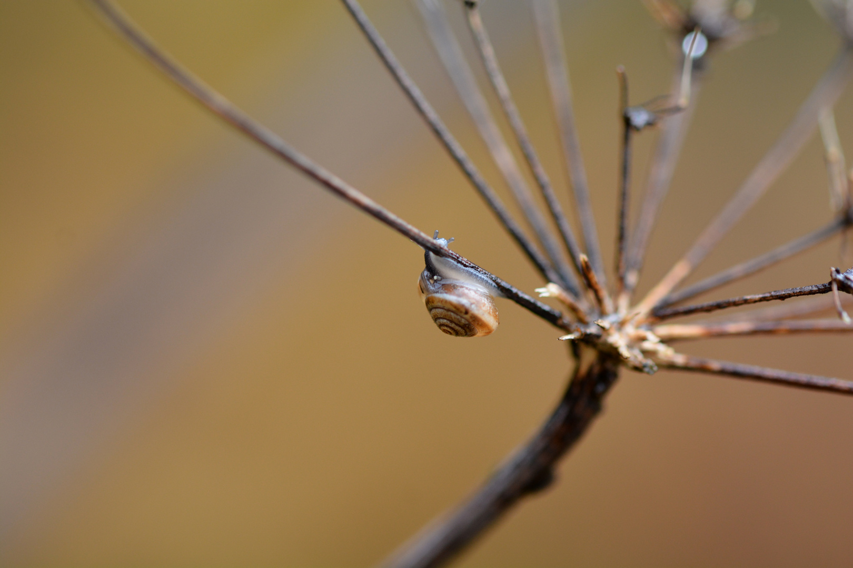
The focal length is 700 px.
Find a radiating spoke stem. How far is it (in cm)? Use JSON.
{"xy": [740, 301], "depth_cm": 5.2}
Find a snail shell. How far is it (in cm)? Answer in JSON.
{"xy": [457, 297], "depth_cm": 5.4}
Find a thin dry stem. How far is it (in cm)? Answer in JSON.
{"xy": [623, 190], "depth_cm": 5.9}
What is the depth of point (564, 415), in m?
0.063
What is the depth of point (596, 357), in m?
0.061
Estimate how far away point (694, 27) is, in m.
0.080
